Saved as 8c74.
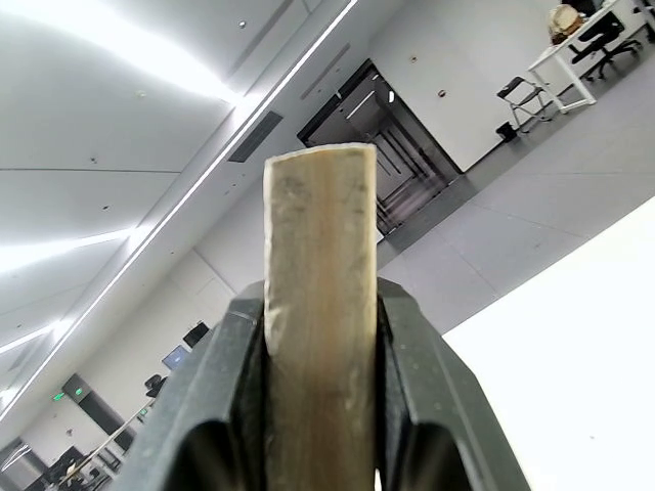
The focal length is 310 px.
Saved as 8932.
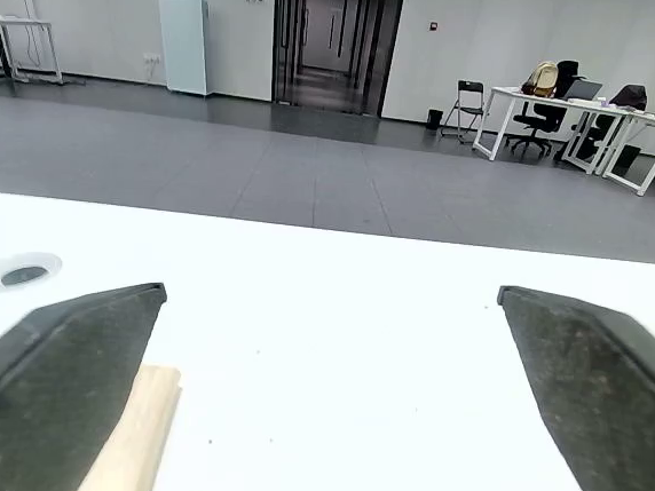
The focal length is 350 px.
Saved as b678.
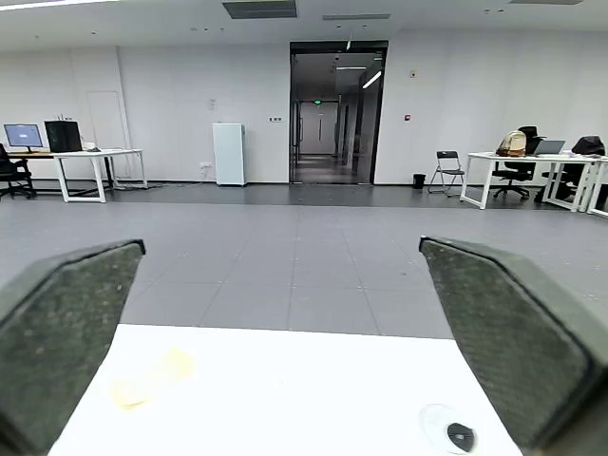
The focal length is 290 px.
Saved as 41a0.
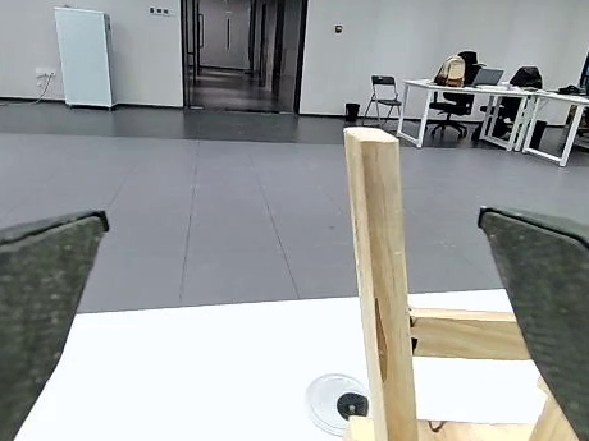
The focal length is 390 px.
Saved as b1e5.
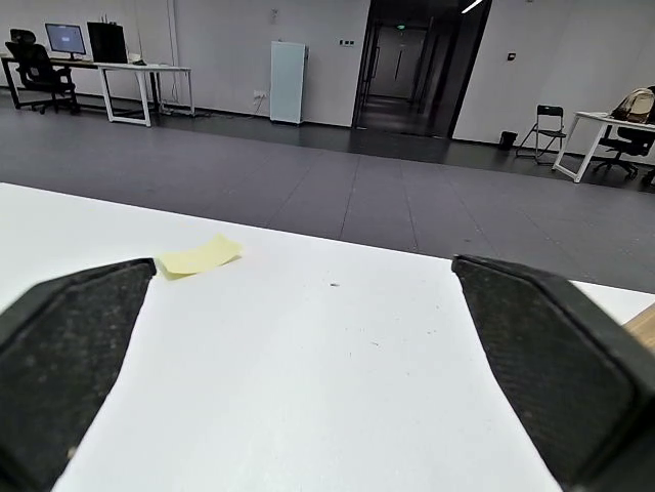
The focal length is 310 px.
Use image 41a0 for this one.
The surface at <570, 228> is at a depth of 7.1cm.
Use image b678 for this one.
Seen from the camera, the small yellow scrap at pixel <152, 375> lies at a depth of 34.4cm.
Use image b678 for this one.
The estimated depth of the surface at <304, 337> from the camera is 42.1cm.
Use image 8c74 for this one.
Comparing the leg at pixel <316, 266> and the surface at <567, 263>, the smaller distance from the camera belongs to the leg at pixel <316, 266>.
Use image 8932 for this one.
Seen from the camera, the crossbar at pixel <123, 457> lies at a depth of 16.0cm.
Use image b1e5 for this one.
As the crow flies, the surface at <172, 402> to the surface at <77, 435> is 17.8cm.
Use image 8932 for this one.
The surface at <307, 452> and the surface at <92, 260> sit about 26.1cm from each other.
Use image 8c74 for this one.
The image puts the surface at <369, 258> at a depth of 6.6cm.
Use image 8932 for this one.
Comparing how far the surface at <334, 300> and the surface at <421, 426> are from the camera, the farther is the surface at <334, 300>.
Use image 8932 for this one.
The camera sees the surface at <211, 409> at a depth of 19.7cm.
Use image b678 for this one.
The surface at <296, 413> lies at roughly 30.5cm from the camera.
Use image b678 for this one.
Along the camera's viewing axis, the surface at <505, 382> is 6.3cm out.
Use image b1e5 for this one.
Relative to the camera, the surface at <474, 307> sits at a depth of 8.4cm.
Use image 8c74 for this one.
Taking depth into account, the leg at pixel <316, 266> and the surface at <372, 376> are 2.5cm apart.
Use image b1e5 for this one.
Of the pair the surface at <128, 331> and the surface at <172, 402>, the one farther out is the surface at <172, 402>.
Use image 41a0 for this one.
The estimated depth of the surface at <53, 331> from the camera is 8.6cm.
